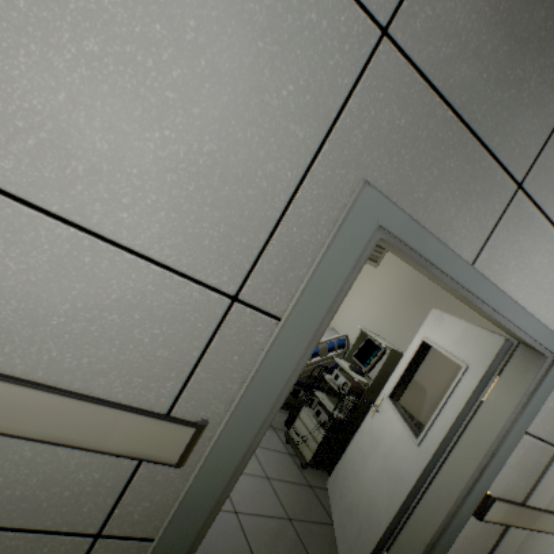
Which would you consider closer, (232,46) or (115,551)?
(232,46)

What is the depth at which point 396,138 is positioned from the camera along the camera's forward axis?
5.19 ft

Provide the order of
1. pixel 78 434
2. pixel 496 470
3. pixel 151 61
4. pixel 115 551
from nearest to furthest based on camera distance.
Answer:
1. pixel 151 61
2. pixel 78 434
3. pixel 115 551
4. pixel 496 470

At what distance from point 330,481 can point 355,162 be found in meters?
3.48

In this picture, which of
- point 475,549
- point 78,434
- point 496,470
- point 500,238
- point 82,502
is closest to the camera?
point 78,434

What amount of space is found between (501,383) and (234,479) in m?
1.72

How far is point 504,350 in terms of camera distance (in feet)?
8.45

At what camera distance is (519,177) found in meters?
1.85

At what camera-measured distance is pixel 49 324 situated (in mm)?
1349

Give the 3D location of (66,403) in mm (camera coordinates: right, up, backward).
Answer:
(-620, -387, -1368)

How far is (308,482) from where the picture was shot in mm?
4021

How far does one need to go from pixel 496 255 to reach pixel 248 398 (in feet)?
4.25

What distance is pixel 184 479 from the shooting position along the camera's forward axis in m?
1.66

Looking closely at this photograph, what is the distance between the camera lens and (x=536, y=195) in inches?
75.6

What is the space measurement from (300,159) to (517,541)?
10.3 feet

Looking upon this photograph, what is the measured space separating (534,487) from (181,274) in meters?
2.82

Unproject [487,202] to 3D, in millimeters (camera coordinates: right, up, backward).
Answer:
(921, 320, -1823)

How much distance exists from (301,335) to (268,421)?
1.27 ft

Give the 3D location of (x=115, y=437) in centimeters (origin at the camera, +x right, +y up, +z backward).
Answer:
(-52, -53, -145)

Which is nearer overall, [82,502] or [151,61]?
[151,61]

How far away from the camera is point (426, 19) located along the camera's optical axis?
1.50 m

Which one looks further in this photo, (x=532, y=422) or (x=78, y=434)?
(x=532, y=422)

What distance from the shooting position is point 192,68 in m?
1.30
